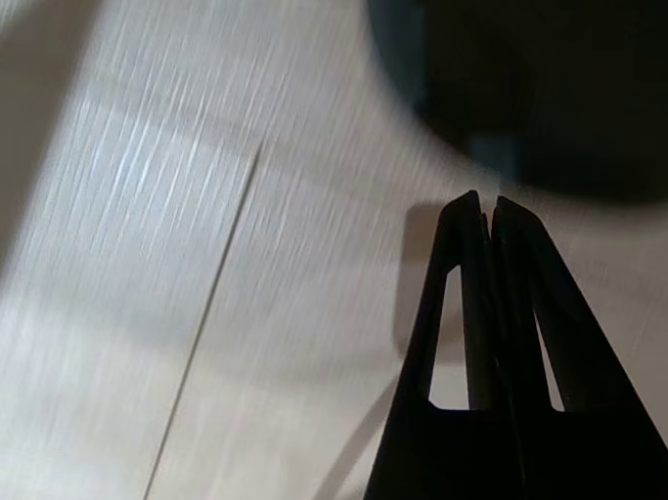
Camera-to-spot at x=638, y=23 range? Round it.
Approx. 6 inches.
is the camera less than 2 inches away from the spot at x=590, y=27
No.
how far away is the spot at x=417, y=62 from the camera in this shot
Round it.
Approx. 7 inches.
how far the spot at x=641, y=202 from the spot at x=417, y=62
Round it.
Approx. 3 inches.
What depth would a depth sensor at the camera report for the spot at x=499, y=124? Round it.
Approx. 7 inches.
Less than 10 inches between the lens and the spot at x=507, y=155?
Yes.
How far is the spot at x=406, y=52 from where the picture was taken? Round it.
Approx. 7 inches.
